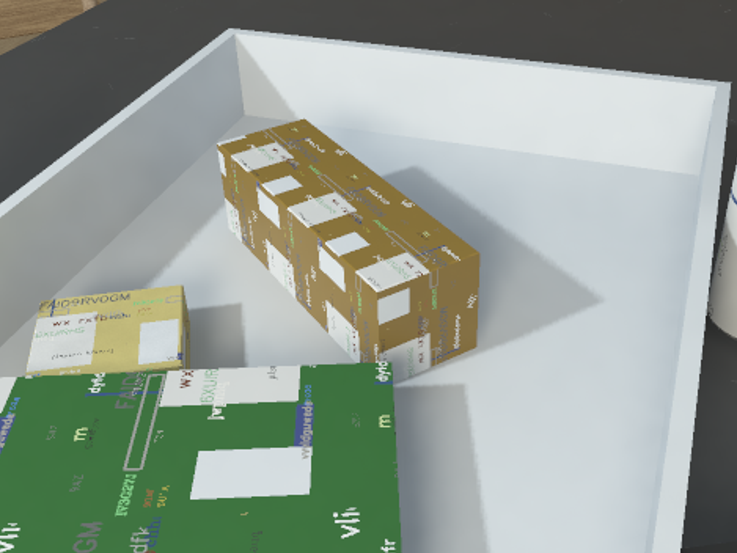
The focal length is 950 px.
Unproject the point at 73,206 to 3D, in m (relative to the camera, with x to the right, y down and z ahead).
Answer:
(-0.188, -0.044, 0.618)

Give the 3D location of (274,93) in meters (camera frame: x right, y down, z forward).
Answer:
(-0.079, -0.153, 0.805)

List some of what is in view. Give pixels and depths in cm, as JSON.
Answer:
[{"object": "box", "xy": [112, 333], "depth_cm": 53.2}, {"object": "book", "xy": [153, 522], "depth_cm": 41.2}]

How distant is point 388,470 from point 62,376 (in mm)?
182

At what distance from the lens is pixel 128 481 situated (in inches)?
17.02

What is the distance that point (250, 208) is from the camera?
0.618 metres

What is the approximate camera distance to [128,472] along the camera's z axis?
1.434 feet

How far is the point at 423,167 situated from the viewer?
2.424 feet

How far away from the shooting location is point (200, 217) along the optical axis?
0.688m

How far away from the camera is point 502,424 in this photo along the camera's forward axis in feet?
1.643

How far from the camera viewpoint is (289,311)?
59.1cm

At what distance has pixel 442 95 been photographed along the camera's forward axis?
0.752m
